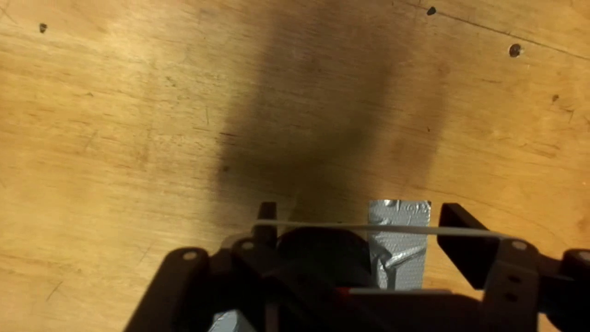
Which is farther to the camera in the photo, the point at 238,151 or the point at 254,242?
the point at 238,151

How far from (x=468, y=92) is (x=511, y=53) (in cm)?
4.1

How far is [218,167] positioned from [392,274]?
0.508 ft

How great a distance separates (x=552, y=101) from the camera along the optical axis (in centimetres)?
25.2

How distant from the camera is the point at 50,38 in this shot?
215 mm

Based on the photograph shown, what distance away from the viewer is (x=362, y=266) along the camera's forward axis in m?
0.23

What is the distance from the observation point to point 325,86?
236 millimetres

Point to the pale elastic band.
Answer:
[341,226]

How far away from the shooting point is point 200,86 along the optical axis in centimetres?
22.8

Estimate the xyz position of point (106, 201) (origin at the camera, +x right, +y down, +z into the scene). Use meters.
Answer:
(-0.132, 0.023, 0.234)

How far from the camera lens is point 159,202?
0.24 meters

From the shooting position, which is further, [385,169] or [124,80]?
[385,169]

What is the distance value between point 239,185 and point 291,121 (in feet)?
0.19

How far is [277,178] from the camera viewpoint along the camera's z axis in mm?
243

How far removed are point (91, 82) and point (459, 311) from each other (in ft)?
0.79

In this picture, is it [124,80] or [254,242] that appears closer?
[254,242]

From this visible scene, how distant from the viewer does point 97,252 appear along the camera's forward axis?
0.784 ft

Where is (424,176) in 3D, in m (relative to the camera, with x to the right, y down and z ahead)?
(0.095, 0.007, 0.253)
